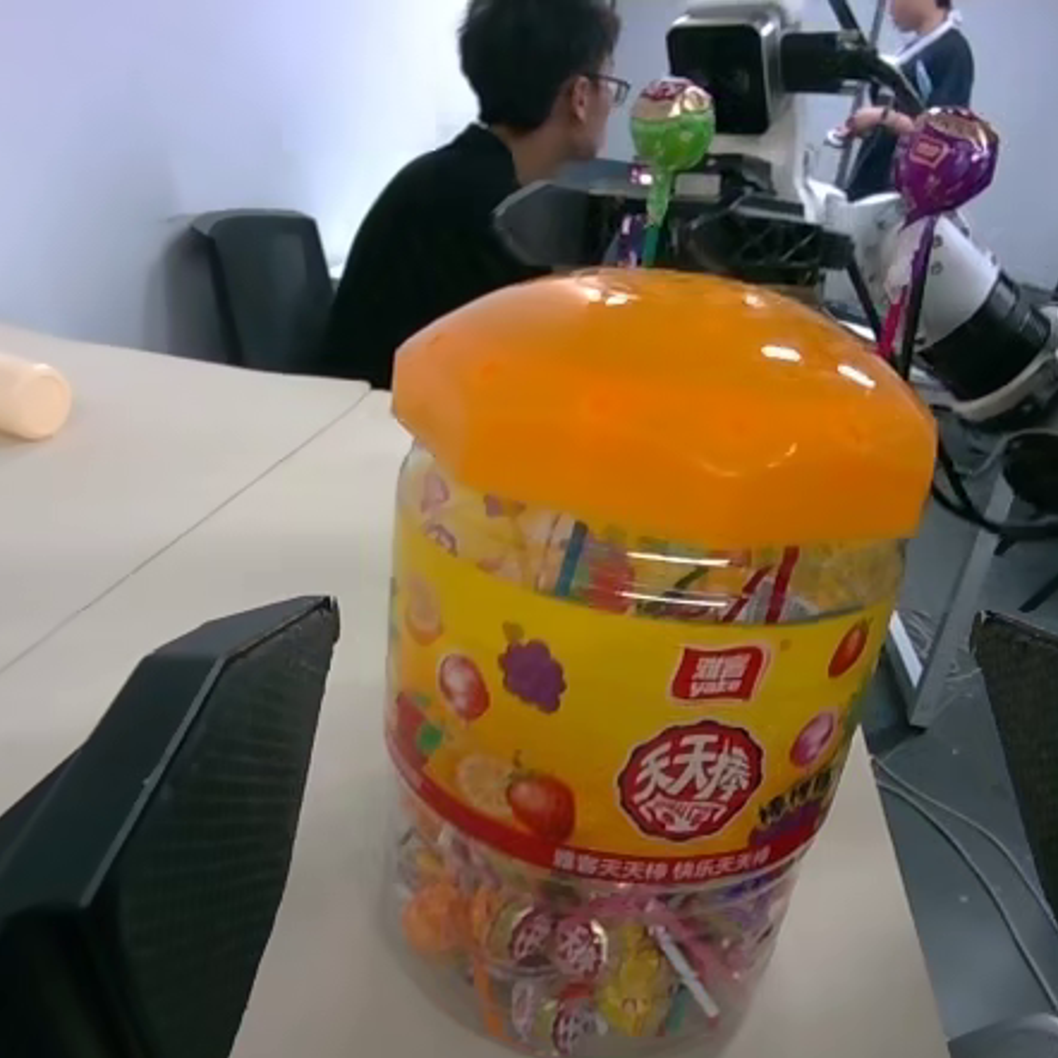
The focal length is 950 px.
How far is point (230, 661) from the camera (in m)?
0.075
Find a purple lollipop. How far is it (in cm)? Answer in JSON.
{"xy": [949, 159], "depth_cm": 25.6}
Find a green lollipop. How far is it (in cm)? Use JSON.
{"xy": [671, 116], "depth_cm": 27.7}
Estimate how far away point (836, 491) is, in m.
0.192
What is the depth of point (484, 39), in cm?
98.5
